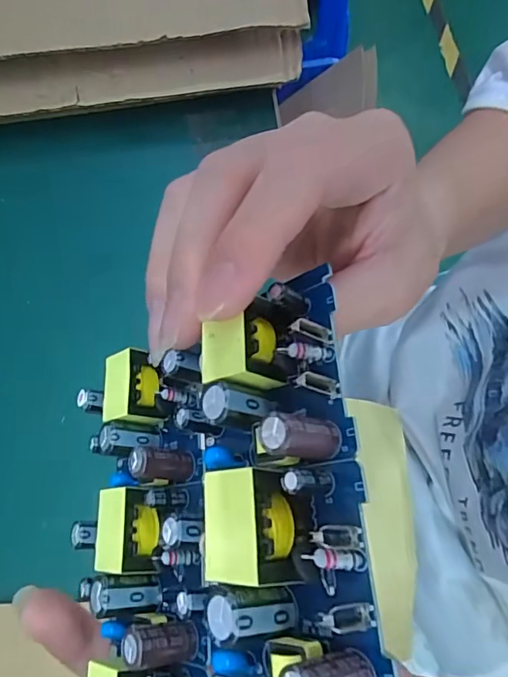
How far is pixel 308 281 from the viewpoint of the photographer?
0.417 feet

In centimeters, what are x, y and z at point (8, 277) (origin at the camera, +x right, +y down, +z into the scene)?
(-17.2, -4.3, 30.9)

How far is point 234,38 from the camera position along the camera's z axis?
1.024 feet

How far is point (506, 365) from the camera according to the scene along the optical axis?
0.375 meters

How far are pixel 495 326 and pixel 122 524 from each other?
0.340 m

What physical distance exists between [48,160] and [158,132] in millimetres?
85

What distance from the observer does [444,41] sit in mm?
1263

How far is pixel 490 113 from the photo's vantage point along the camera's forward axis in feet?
0.992

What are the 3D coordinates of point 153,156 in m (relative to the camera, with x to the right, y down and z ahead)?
(-0.077, -0.135, 0.338)

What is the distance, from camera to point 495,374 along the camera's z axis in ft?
1.244

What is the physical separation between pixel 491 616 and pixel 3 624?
325mm

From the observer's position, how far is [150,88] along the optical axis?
1.065 feet

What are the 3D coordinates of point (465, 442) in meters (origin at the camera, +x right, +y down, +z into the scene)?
(0.142, 0.070, 0.374)

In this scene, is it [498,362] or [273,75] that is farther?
[498,362]

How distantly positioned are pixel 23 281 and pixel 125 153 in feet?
0.399

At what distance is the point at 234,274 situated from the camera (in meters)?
0.114

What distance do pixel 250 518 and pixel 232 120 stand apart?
1.036ft

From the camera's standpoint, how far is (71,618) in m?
0.147
